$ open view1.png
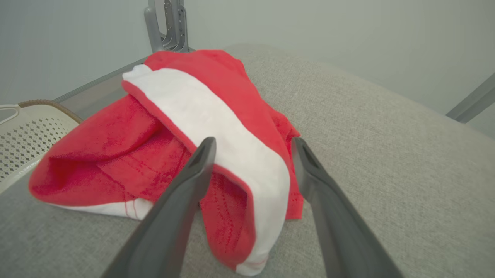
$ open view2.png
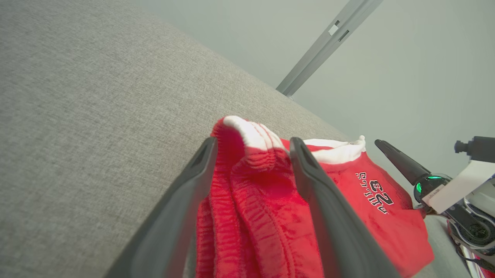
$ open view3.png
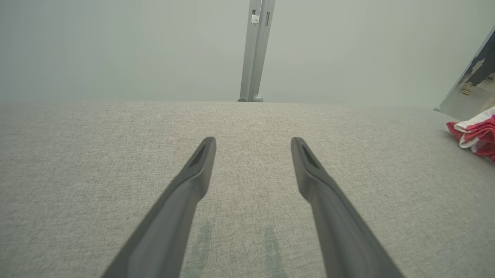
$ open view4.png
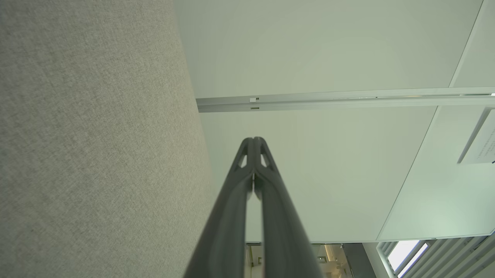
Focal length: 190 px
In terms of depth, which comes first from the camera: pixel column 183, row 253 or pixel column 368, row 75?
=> Pixel column 183, row 253.
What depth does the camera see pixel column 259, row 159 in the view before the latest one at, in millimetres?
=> 208 mm.
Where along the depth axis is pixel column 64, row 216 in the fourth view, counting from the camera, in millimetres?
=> 130 mm.
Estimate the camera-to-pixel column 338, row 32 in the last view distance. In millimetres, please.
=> 602 mm.
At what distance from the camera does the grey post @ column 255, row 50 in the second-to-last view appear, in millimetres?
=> 592 mm.
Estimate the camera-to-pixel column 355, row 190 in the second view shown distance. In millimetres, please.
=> 227 mm.
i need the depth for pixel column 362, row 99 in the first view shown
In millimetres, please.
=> 254 mm.
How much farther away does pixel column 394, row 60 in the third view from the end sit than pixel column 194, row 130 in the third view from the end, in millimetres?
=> 415 mm.
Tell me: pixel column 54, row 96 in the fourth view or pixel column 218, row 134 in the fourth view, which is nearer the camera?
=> Pixel column 54, row 96 in the fourth view.
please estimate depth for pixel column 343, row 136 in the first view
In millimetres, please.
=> 198 mm.
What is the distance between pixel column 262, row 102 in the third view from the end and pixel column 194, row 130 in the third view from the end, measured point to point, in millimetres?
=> 122 mm.
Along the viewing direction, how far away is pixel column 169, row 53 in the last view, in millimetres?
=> 299 mm.
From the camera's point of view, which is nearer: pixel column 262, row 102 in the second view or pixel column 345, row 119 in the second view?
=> Pixel column 262, row 102 in the second view.
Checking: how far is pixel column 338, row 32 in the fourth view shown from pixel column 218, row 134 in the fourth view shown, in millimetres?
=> 594 mm.
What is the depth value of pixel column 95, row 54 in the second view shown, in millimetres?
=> 150 mm.
